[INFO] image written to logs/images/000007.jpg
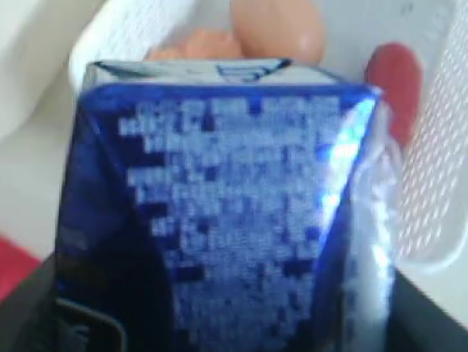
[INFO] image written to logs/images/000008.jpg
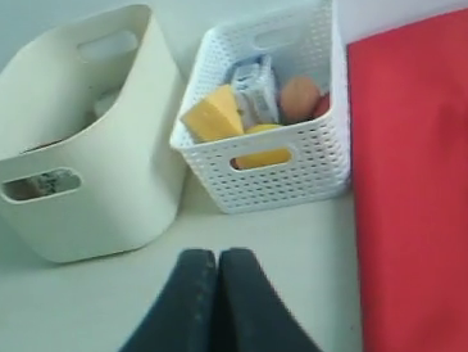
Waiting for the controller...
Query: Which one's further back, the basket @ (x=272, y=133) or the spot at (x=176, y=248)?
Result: spot at (x=176, y=248)
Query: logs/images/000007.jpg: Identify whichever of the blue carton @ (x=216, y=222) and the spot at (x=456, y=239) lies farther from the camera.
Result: spot at (x=456, y=239)
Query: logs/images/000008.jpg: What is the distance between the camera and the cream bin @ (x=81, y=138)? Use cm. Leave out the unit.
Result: 49.9
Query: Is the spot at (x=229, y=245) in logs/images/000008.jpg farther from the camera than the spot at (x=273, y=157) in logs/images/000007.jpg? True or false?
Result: true
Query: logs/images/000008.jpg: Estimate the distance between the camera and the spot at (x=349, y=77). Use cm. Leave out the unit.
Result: 63.2
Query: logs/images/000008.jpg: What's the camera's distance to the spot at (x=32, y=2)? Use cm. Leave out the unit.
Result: 69.2
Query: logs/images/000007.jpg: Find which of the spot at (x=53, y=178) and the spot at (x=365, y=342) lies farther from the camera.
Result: spot at (x=53, y=178)
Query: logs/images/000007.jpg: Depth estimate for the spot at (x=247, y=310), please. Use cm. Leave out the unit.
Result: 8.3
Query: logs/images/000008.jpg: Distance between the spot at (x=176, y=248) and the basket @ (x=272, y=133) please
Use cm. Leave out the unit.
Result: 14.9
